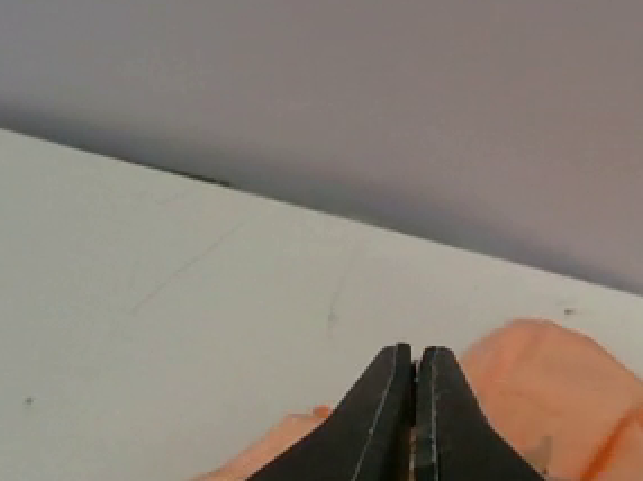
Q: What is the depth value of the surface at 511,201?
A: I'd estimate 46.9 cm.
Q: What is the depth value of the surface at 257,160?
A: I'd estimate 55.2 cm.
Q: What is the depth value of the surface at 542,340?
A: I'd estimate 46.6 cm.
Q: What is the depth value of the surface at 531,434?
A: I'd estimate 43.3 cm.
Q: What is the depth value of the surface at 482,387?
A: I'd estimate 45.2 cm.
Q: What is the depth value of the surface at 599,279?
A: I'd estimate 49.0 cm.
